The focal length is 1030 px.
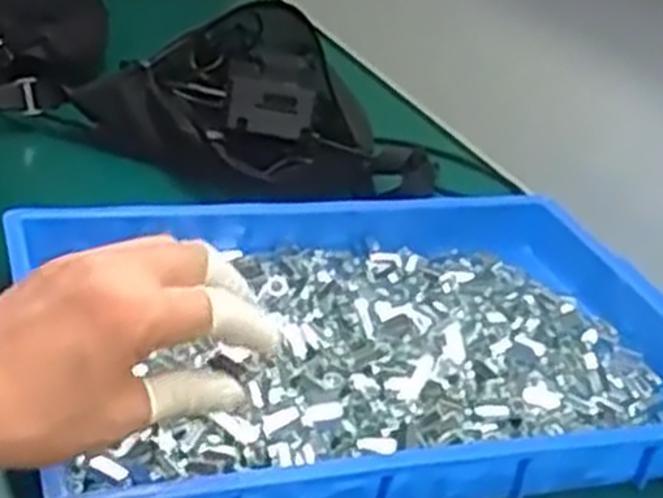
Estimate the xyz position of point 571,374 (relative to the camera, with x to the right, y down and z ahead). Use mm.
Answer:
(150, 79, 652)

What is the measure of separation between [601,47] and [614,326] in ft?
0.749

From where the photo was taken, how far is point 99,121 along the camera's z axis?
92.3cm

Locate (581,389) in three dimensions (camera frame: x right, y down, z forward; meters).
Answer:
(0.154, 0.086, 0.640)

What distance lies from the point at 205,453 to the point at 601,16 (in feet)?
1.577

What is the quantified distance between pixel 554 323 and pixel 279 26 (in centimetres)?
39.9

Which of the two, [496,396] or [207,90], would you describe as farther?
[207,90]

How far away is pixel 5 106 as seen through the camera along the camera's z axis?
2.905ft

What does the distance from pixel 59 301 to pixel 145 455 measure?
166 mm

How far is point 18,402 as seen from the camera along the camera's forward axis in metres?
0.380

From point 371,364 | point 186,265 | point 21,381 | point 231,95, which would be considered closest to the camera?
point 21,381

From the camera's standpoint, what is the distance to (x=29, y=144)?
902mm

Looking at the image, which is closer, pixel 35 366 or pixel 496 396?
pixel 35 366

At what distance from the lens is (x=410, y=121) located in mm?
1049

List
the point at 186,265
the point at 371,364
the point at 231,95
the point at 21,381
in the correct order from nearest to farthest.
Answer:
the point at 21,381 < the point at 186,265 < the point at 371,364 < the point at 231,95

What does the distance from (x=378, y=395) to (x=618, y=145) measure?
13.27 inches

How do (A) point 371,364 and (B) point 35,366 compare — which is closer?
(B) point 35,366

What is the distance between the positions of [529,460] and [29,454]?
277 mm

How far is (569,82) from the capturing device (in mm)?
878

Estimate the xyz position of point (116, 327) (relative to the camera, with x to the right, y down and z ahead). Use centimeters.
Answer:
(-8.2, 3.0, 39.2)

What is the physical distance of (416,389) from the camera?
604 millimetres

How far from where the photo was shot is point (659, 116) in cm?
76.6

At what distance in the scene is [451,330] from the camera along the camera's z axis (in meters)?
0.653
